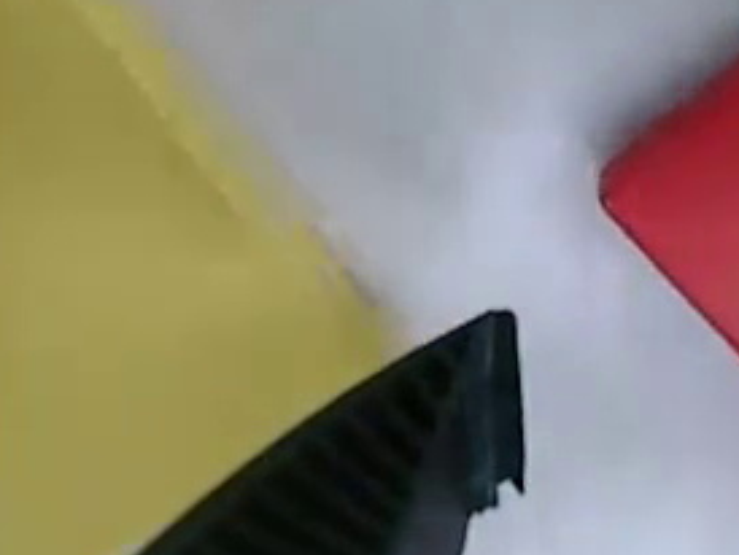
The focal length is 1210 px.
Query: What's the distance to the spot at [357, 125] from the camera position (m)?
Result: 0.131
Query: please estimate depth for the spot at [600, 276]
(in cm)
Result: 13.4
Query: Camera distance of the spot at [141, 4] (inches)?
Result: 5.1
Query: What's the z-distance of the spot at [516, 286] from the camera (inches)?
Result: 5.4
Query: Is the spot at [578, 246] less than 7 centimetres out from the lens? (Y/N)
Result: N
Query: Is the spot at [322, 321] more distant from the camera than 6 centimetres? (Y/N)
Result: Y
